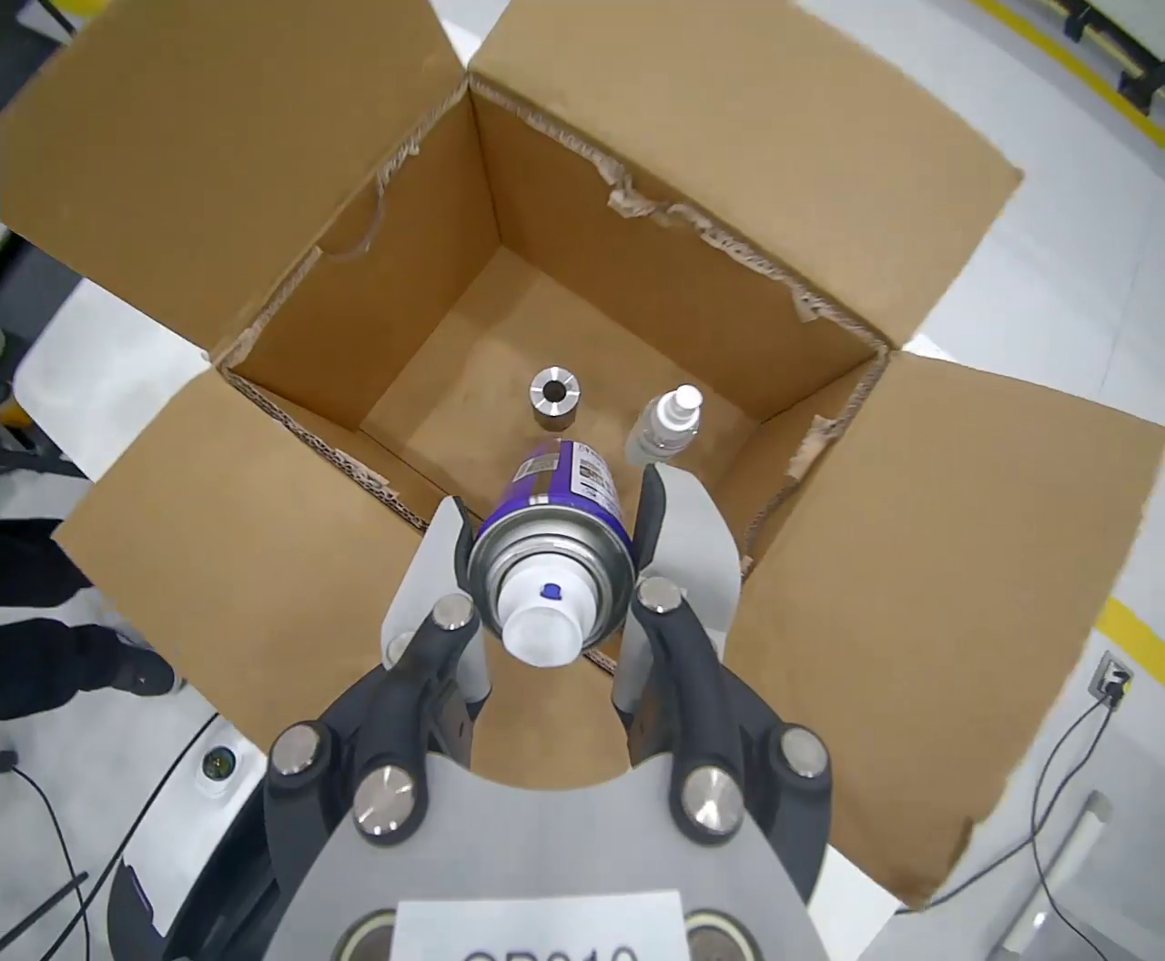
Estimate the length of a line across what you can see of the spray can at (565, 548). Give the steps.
True span ≈ 3.9 cm
Endpoints: (469, 578), (625, 531)
Span in the image = √((625 - 469)² + (578 - 531)²) = 163 px
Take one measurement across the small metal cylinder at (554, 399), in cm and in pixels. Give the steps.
True span ≈ 3.8 cm
Endpoints: (530, 399), (579, 399)
Span in the image = 579 - 530 = 49 px
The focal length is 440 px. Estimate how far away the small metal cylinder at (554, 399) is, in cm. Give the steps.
Distance = focal length × true span / span in the image = 440 × 3.8 / 49 = 34.1 cm
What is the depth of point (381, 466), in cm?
30.4
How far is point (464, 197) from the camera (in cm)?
32.5
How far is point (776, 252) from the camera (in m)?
0.242
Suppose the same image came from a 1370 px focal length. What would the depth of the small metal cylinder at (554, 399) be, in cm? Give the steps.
Distance = focal length × true span / span in the image = 1370 × 3.8 / 49 = 106.2 cm
